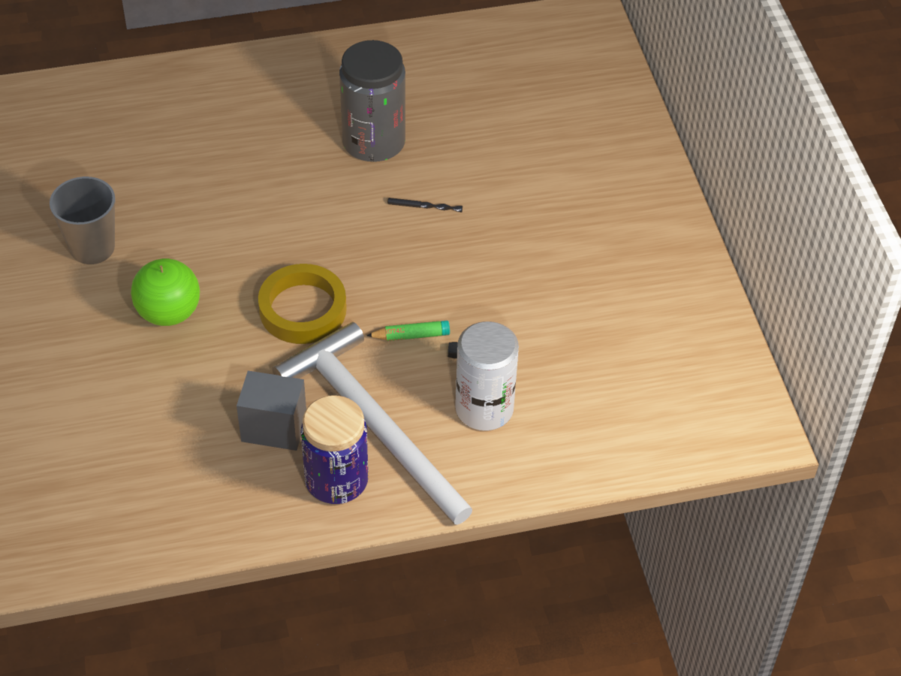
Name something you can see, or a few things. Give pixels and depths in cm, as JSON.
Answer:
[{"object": "marker", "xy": [412, 330], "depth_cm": 203.0}, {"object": "jar", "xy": [335, 449], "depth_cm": 181.7}]

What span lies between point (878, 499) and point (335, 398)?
1407 mm

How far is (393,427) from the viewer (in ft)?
6.348

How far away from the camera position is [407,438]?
192.9 centimetres

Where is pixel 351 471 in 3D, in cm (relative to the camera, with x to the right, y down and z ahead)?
(-10.5, 14.1, 185.4)

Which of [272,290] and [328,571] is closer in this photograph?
[272,290]

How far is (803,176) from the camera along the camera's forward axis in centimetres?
186.5

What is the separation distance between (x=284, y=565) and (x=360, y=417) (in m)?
0.182

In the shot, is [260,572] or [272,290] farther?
[272,290]

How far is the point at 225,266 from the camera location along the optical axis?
2.106 m

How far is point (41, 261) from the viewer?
6.907ft

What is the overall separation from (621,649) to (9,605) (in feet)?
3.995

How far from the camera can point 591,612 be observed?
110.55 inches

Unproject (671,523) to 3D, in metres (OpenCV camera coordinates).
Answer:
(0.333, 0.280, 2.632)

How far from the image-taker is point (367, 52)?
2135 millimetres

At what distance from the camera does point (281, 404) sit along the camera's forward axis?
1897 millimetres

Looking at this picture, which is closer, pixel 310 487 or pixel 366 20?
pixel 310 487

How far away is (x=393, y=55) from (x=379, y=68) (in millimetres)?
29
